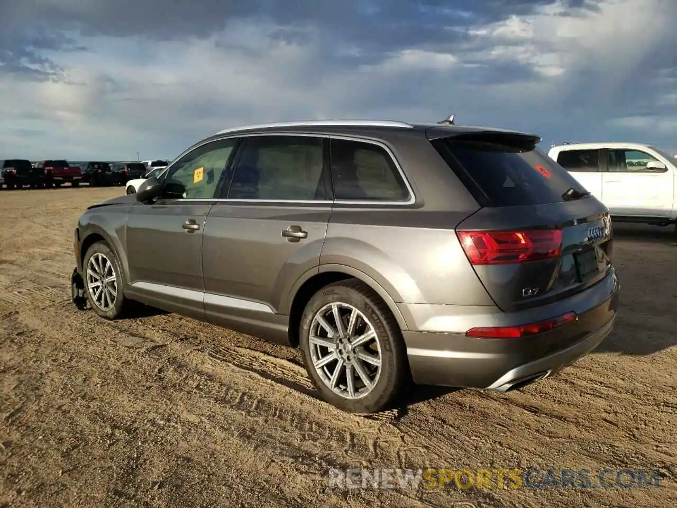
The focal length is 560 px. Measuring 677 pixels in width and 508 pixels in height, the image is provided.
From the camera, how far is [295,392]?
378 centimetres

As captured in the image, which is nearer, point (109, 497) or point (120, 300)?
point (109, 497)

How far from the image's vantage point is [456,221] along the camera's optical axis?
2969mm

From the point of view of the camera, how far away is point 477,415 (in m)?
3.47

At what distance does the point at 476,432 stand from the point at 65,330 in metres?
3.77

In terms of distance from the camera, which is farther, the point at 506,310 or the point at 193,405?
the point at 193,405

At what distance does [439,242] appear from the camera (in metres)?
2.97

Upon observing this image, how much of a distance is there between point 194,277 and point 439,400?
208 cm

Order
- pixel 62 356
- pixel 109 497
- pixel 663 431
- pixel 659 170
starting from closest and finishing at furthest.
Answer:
pixel 109 497
pixel 663 431
pixel 62 356
pixel 659 170

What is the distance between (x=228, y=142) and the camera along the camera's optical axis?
4.48 metres

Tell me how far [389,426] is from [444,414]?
392 mm

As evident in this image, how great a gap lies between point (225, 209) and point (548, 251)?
92.1 inches

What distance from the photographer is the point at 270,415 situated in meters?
3.45

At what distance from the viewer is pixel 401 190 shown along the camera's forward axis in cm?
330

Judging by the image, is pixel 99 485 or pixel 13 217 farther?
pixel 13 217

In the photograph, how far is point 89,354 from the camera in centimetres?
448

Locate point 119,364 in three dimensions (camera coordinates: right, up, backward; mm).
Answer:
(-1665, -843, -4273)

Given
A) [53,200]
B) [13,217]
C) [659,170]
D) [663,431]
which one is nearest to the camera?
[663,431]

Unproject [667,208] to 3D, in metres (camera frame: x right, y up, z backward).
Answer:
(6.34, 0.88, -10.83)

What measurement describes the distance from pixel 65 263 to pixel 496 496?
7770 millimetres

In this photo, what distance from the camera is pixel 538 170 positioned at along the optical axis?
355 centimetres

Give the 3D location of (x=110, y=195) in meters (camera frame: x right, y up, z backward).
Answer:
(-10.98, 2.82, -27.08)

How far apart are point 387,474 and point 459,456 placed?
425 millimetres
